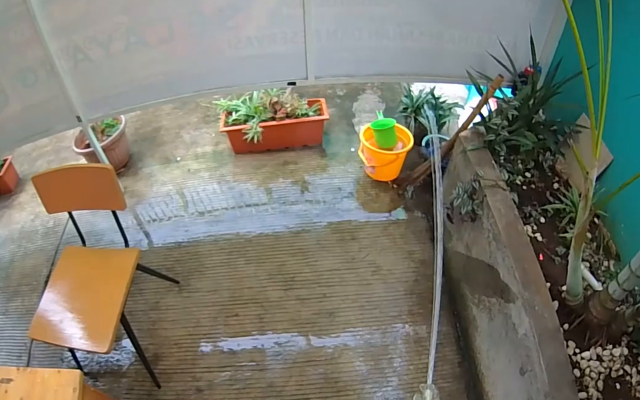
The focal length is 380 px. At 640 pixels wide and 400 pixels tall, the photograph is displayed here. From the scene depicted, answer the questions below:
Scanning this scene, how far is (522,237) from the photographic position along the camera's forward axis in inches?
46.54

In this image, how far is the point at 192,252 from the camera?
183.0 cm

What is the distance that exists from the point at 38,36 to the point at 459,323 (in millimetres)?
2415

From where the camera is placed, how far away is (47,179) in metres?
1.141

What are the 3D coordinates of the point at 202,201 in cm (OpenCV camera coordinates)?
(-68.7, -0.7, 214.3)

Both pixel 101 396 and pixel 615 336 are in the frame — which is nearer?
pixel 101 396

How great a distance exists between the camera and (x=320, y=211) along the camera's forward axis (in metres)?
2.063

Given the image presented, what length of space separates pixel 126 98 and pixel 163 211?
0.718 m

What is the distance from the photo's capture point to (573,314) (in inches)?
41.03

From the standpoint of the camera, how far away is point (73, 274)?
1271 millimetres

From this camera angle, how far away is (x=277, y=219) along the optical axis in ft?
6.691

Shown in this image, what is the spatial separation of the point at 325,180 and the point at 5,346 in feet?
7.054

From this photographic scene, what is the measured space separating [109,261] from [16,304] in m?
1.127

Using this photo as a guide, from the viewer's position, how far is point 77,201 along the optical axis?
1.189 meters

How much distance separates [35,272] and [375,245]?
2.071m

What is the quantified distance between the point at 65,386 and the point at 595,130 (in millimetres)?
1425

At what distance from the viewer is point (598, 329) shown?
0.954m

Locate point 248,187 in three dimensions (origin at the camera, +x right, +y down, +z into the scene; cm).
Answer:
(-41.1, -7.6, 216.2)

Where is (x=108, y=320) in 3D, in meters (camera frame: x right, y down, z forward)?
(-0.738, 0.384, 1.110)
